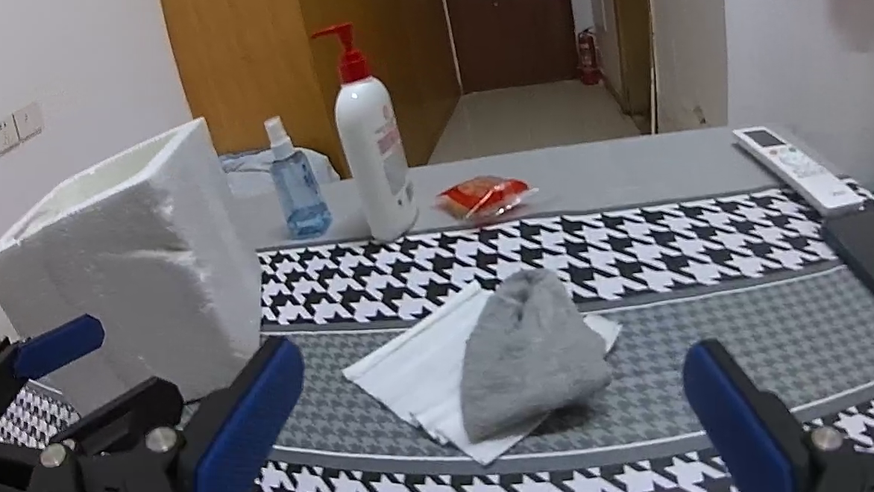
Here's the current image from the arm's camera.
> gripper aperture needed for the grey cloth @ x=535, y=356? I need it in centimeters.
Around 7.2 cm across.
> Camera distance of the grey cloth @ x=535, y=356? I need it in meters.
I'd estimate 0.231 m.
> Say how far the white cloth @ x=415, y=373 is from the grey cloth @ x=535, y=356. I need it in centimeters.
Approximately 8.4 cm.
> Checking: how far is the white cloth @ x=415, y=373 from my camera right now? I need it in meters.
Maybe 0.269 m.
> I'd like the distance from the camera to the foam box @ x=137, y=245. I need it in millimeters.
I'd say 210 mm.
